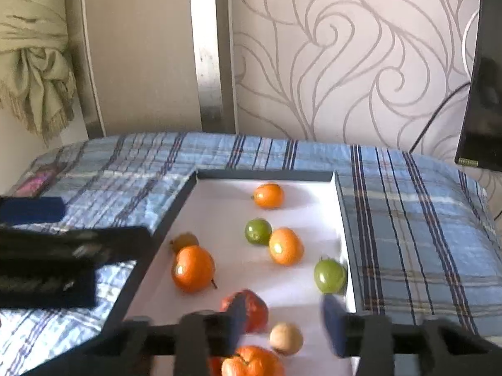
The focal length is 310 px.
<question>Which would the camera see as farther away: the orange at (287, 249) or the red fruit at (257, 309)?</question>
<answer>The orange.</answer>
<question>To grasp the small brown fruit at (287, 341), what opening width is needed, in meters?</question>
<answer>About 0.023 m.</answer>
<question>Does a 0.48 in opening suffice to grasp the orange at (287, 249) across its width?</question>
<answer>Nope.</answer>
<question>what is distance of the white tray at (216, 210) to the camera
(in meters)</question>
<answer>About 0.353 m.</answer>
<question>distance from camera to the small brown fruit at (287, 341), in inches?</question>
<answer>About 7.6 in.</answer>
